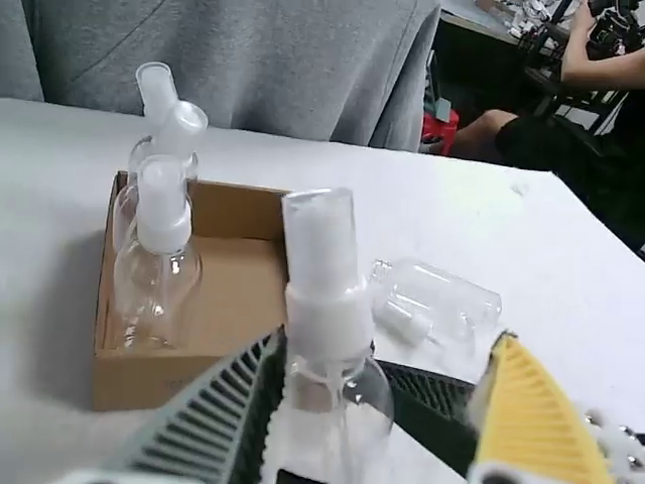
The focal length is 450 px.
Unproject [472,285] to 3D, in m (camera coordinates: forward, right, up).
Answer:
(0.406, 0.132, -0.037)

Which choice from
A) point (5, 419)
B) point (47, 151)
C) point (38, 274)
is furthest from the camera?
point (47, 151)

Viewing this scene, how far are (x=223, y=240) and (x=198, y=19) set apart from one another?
0.23 meters

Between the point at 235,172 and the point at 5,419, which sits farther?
the point at 235,172

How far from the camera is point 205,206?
1.163 feet

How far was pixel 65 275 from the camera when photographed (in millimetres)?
295

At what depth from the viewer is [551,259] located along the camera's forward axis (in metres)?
0.47

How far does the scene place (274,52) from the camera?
481mm

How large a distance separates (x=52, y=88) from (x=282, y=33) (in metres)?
0.24

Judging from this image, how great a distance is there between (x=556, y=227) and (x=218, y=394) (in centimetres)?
51.8

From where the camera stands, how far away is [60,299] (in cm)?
28.2

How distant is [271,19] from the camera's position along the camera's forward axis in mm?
454

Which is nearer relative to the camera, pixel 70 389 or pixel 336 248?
pixel 336 248

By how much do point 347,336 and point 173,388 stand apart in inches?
6.62

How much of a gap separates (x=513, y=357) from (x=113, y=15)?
1.565 feet

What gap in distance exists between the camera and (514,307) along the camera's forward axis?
0.40 meters

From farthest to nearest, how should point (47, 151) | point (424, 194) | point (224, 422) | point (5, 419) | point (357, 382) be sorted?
point (424, 194) > point (47, 151) > point (5, 419) > point (357, 382) > point (224, 422)

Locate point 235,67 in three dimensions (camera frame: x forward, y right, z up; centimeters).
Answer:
(48.1, -9.3, 18.7)

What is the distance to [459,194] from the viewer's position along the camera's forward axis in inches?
20.43

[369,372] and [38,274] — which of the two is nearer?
[369,372]

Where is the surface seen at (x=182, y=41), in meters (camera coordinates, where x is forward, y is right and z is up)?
(0.453, -0.140, 0.201)

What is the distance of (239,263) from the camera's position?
35.0 centimetres

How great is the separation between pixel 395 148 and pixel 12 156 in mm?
411
